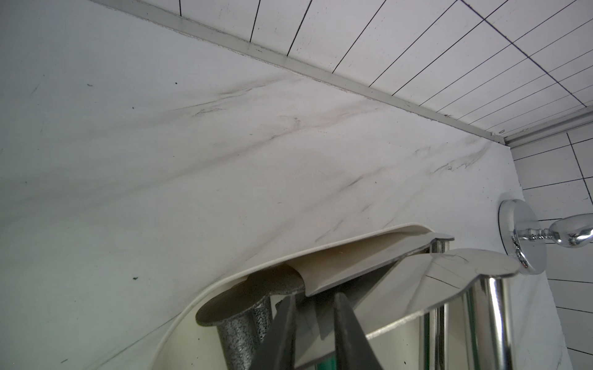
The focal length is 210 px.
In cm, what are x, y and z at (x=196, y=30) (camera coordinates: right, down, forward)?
(-11.9, -16.0, 22.8)

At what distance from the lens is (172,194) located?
0.583ft

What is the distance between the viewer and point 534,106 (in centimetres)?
44.6

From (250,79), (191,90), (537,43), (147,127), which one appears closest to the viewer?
(147,127)

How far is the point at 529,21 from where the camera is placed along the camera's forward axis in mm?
272

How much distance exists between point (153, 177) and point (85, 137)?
0.053 meters

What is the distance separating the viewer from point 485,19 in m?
0.268

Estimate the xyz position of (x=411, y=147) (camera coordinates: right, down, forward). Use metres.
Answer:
(0.179, -0.060, 0.351)

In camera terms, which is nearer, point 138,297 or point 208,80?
point 138,297

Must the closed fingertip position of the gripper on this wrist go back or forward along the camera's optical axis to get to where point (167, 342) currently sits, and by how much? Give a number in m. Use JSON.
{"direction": "forward", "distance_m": 0.059}

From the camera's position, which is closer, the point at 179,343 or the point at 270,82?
the point at 179,343

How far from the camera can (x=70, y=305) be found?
13.7 cm

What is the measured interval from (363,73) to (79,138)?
0.347 meters

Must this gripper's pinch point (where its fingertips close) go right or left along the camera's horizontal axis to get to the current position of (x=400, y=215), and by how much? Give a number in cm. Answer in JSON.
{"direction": "right", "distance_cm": 13.6}

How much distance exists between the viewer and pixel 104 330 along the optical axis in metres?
0.141

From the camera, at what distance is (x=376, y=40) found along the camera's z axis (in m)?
0.285

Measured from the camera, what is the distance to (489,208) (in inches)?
16.68

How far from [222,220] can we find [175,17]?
8.26 inches

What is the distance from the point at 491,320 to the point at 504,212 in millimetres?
450

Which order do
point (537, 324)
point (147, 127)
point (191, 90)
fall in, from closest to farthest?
point (147, 127) → point (191, 90) → point (537, 324)

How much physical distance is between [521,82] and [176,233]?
0.580m

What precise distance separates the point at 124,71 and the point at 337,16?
23.2 cm

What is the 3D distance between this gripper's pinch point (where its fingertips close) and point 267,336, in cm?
3.0

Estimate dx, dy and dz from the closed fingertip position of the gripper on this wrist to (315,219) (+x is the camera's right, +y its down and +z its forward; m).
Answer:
(0.012, -0.014, 0.140)

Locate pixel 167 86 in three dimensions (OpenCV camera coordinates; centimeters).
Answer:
(-13.1, -8.8, 19.7)

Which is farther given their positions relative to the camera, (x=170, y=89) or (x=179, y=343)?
(x=170, y=89)

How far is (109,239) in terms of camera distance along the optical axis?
153 mm
